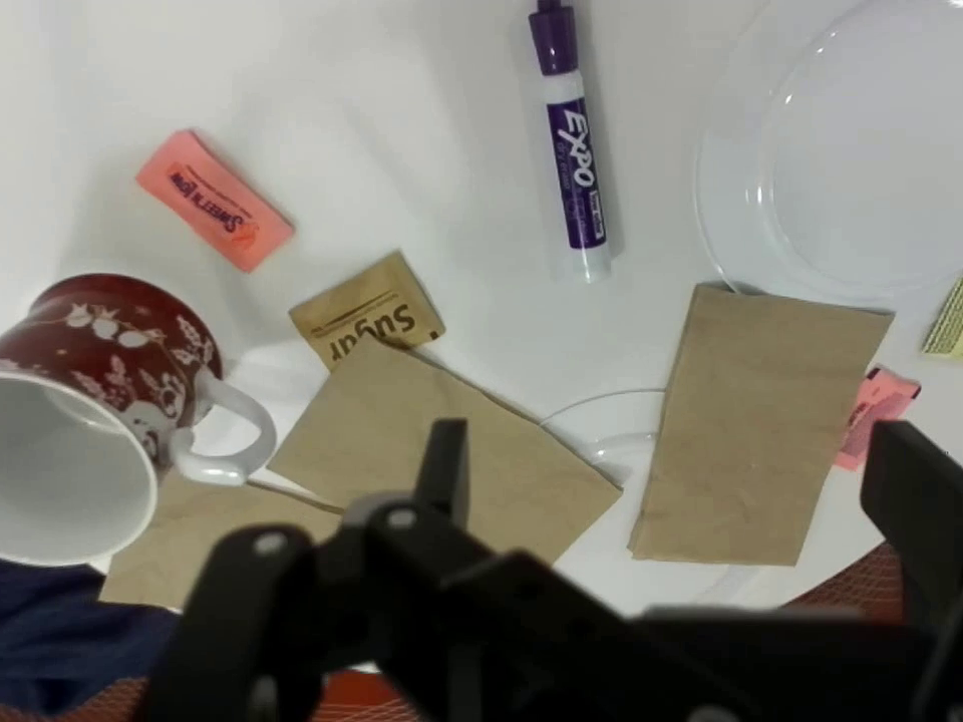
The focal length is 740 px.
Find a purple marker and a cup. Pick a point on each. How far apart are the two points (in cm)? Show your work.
Purple marker: at (576, 171), depth: about 31.0 cm
Cup: at (36, 442), depth: about 33.2 cm
Difference across the image: about 26.8 cm
Depth difference = 33.2 - 31.0 = 2.2 cm
Distance = sqrt(difference across the image^2 + depth difference^2) = sqrt(26.8^2 + 2.2^2) = 26.9 cm
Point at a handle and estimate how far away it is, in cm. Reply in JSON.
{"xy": [215, 469], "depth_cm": 29.4}
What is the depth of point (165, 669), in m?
0.08
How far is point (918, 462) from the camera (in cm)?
13.7
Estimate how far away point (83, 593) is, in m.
0.72
